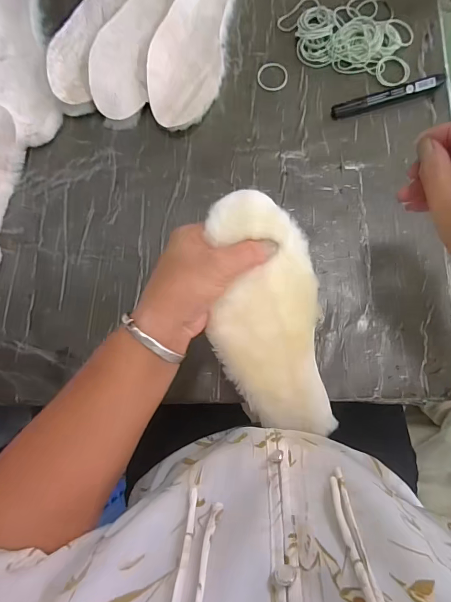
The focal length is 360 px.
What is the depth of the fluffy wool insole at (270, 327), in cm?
33.1
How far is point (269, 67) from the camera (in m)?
0.484
